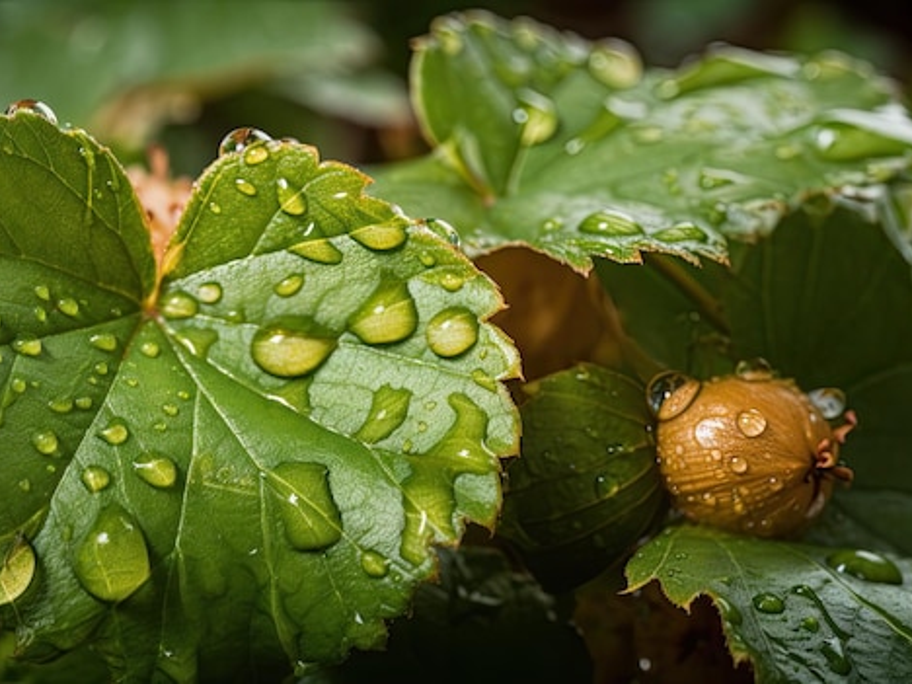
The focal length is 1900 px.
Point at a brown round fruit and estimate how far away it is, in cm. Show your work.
Pixel: (749, 449)
Edge pixels: (657, 425), (852, 476)
Apparent size = √((852 - 657)² + (476 - 425)²) = 202 px
Physical size ≈ 1.5 cm
Depth = focal length · physical size / apparent size = 1900 · 1.5 / 202 = 14.1 cm
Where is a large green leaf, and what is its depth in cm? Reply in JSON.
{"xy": [636, 141], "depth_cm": 16.6}
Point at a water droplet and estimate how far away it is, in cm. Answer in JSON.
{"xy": [114, 556], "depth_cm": 13.2}
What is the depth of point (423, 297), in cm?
13.6
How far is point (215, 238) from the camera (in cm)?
14.2
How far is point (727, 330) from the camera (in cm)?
15.6
